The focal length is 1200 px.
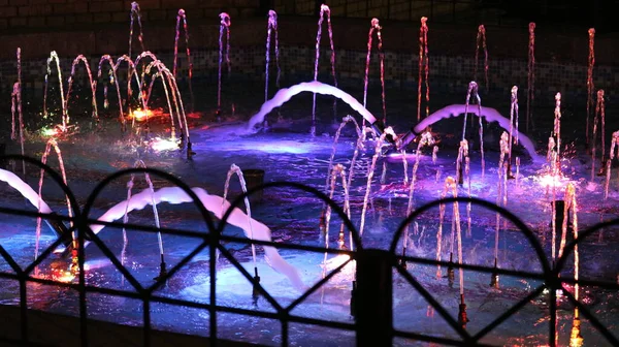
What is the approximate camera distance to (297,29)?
15.3 m

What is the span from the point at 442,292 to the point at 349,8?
466 inches

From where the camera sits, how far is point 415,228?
816 cm

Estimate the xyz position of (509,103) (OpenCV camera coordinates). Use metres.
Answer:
(2.21, -0.77, 13.27)

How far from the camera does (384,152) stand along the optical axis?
1077 centimetres

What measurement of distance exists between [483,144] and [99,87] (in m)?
5.25

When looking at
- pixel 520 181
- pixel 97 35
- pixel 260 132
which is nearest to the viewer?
pixel 520 181

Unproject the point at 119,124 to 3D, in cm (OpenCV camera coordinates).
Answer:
(-194, -50, 1220)

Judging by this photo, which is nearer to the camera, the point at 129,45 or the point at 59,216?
the point at 59,216

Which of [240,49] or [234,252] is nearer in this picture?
[234,252]

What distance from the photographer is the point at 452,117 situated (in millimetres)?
12359

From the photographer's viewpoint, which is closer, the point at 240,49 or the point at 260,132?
the point at 260,132

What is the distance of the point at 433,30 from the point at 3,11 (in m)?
5.37

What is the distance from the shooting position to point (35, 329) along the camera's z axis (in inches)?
197

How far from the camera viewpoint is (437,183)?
31.3ft

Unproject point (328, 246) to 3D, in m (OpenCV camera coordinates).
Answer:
(0.12, 0.48, 7.82)

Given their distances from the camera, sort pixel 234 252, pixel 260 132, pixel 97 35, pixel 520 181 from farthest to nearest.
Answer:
pixel 97 35 > pixel 260 132 > pixel 520 181 > pixel 234 252

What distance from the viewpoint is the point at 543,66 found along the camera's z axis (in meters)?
13.9

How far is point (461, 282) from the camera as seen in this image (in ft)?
22.0

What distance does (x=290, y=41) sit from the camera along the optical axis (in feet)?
50.5

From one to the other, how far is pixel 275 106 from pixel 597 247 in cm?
574

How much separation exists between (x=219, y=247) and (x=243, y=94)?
9.80 metres

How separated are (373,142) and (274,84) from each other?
12.3 feet
